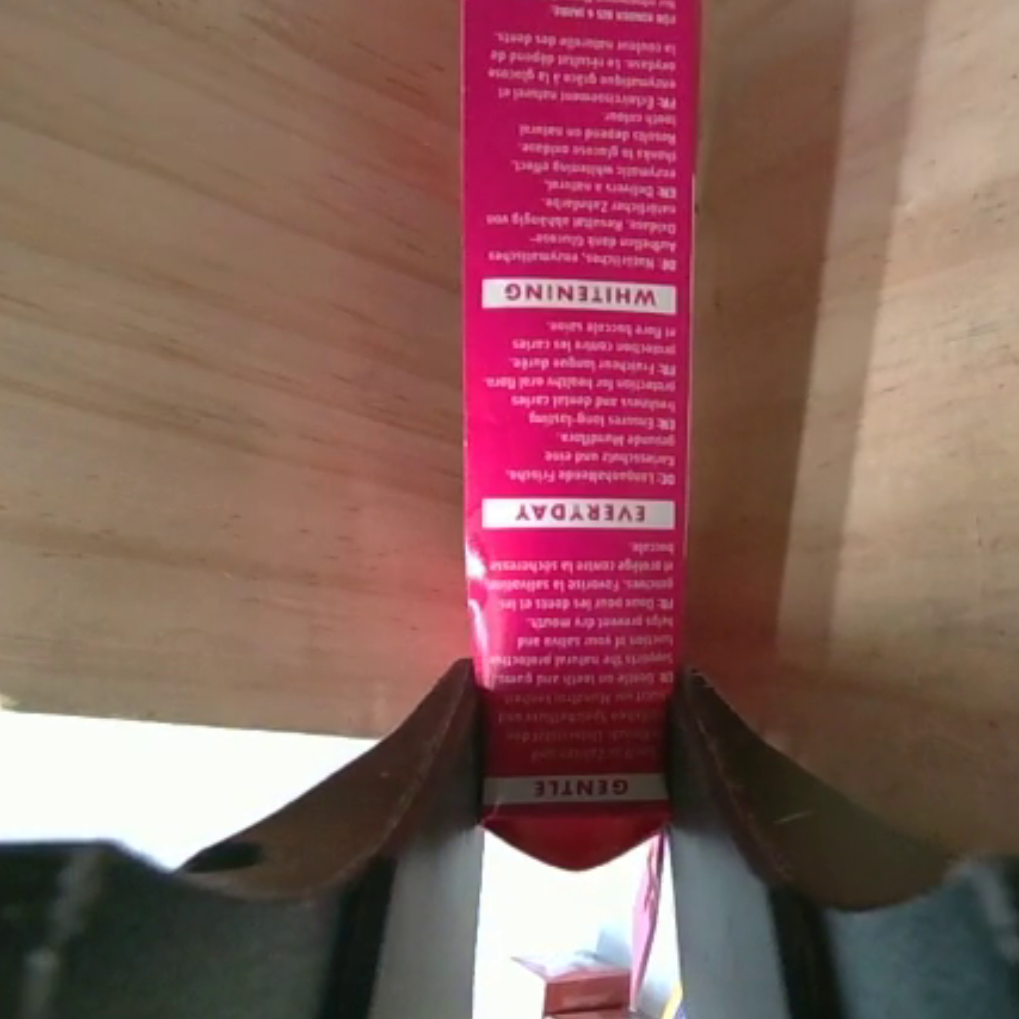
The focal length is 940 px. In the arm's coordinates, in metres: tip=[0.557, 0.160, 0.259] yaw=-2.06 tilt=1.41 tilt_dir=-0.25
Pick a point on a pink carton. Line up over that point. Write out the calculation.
Pink carton: at (581, 120)
Going straight down, the gripper lands at: (697, 694)
Gap right in the image ≈ 0.046 m, ignoring height (the point only appears left of the landing spot because of the viewpoint)
Gap up in the image ≈ 0.058 m
Image right, in the arm's axes = (cos(yaw), sin(yaw)) = (cos(-2.06), sin(-2.06)) = (-0.470, -0.883)
Image up, in the arm's axes = (-sin(yaw), cos(yaw)) = (0.883, -0.470)
Move = gap right · image right + gap up · image up = 0.046 · (-0.470, -0.883) + 0.058 · (0.883, -0.470) = (0.030, -0.068) m
Target = tip + move = (0.557, 0.160) + (0.030, -0.068) = (0.587, 0.092) m
Length of the move = √(0.030² + (-0.068)²) = 0.074 m
Lined up already (within 0.02 m)? 0.074 ≥ 0.02, so no
